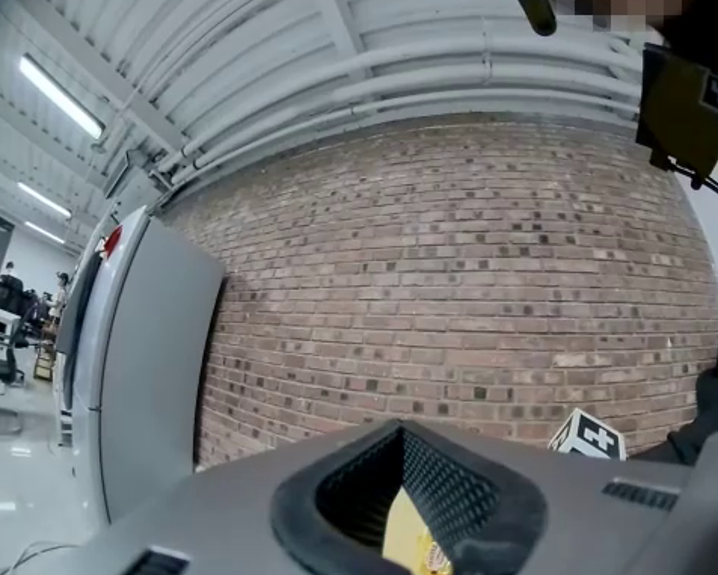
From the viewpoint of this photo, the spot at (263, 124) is 57.7 inches away.
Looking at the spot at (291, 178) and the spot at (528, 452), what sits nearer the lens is the spot at (528, 452).
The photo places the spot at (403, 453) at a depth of 3.6 inches.
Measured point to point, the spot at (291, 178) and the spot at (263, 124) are 20.3 inches apart.
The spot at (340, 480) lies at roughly 2.4 inches from the camera.
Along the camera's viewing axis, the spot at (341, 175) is 50.8 inches out.
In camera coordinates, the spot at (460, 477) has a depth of 2.2 inches.
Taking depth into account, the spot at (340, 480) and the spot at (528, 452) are 2.8 inches apart.
